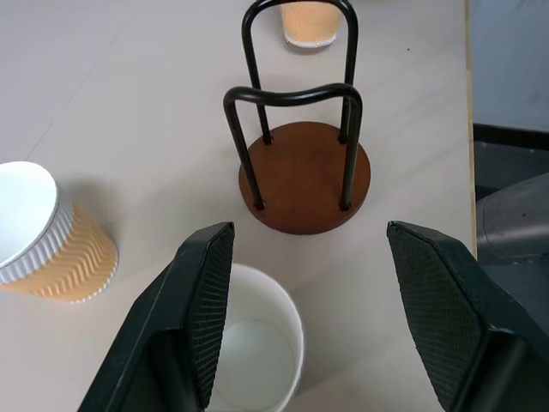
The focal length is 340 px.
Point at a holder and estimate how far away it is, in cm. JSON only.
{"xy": [311, 167], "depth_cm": 27.2}
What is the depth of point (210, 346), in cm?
7.5
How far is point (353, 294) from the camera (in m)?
0.23
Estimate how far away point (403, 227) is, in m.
0.10
